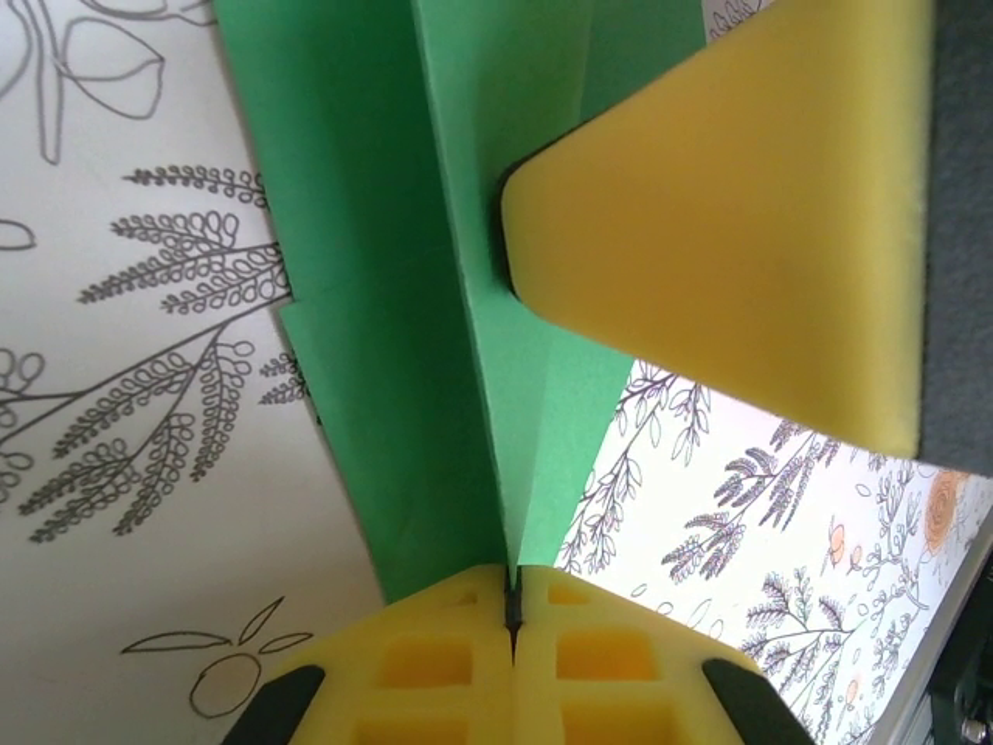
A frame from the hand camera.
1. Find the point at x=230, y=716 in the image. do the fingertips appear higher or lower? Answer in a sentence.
In the image, the fingertips appear higher than the point at x=230, y=716.
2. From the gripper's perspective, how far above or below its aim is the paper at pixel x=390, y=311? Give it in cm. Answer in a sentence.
In the tool frame, the paper at pixel x=390, y=311's up/down displacement from the approach line is 4.3 cm up.
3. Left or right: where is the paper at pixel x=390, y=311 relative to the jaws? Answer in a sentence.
To grasp the paper at pixel x=390, y=311, the jaws have to slide left.
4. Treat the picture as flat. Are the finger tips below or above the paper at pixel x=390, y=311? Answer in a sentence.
The finger tips appear below the paper at pixel x=390, y=311 in the picture.
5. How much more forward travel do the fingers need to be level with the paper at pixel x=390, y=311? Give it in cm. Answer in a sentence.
The forward distance from the fingertips along the gripper's axis to the paper at pixel x=390, y=311 is 0.9 cm.
